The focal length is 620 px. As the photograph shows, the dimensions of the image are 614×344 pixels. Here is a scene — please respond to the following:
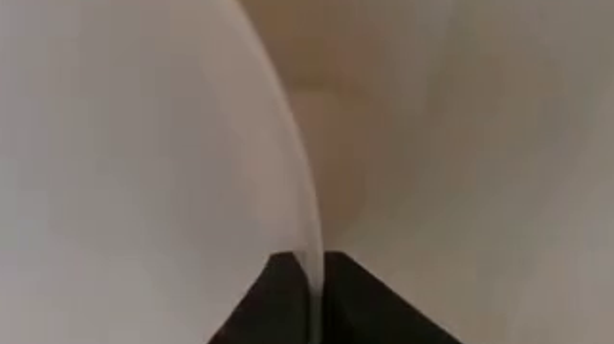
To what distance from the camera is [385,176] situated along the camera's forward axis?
11.8 cm

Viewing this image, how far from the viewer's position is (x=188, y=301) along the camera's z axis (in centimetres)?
12.5

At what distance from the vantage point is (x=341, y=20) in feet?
0.341

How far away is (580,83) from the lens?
11.0 cm

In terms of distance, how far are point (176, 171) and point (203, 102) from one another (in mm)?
15

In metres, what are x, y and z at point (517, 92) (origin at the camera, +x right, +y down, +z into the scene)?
(0.037, -0.014, 0.111)

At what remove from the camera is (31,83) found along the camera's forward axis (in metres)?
0.104

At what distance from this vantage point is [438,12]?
104mm

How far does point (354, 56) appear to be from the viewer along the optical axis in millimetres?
107

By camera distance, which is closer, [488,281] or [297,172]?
[297,172]

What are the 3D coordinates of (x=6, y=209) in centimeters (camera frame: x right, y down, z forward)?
(-5.9, 0.7, 11.8)

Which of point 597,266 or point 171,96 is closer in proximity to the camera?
point 171,96

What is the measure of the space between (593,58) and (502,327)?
0.198ft

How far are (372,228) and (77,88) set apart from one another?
2.42 inches

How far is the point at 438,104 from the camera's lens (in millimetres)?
112

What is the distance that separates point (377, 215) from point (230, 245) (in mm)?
29

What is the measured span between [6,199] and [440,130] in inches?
3.30

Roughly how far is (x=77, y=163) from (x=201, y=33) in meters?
0.036

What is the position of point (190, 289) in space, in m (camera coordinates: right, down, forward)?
(-0.024, 0.024, 0.124)

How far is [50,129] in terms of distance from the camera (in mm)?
109
